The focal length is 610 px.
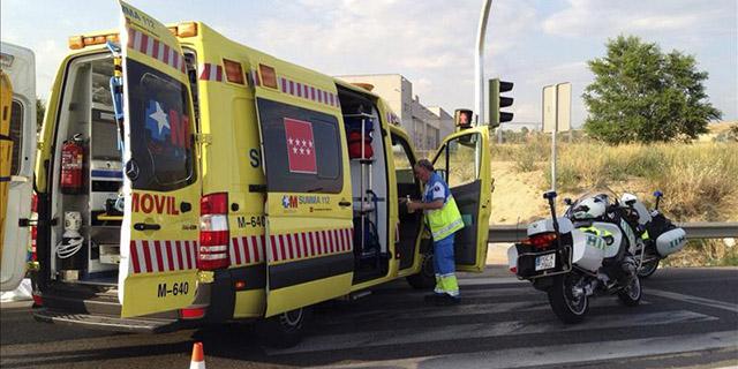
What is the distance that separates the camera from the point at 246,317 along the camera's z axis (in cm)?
443

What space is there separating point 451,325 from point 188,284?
9.40 feet

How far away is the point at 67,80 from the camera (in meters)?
4.78

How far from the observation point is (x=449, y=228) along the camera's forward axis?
682cm

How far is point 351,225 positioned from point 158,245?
2.02 metres

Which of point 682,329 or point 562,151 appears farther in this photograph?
point 562,151

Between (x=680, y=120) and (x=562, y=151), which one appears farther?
(x=680, y=120)

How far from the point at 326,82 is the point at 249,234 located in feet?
5.63

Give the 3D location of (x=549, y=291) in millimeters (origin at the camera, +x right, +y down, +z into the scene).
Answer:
(1813, 1072, 6156)

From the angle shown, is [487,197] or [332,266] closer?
[332,266]

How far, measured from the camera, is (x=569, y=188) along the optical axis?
15.1 metres

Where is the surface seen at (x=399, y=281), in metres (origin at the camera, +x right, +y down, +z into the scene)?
(0.43, 1.36, 8.56)

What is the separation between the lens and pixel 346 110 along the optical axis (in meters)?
6.54

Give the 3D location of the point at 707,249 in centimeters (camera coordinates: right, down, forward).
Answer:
(665, 128, 1204)

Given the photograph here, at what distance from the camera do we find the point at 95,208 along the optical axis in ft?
16.6

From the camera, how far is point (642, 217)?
7879 millimetres

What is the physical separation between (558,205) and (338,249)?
10020mm

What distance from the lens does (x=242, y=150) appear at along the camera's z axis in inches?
175

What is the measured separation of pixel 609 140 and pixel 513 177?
10.1 meters

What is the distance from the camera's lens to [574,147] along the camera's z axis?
1872cm

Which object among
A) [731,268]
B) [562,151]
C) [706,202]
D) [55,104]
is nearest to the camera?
[55,104]

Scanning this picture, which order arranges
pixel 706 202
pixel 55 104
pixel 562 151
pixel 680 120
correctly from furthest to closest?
pixel 680 120 > pixel 562 151 > pixel 706 202 > pixel 55 104

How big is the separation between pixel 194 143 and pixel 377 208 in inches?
106
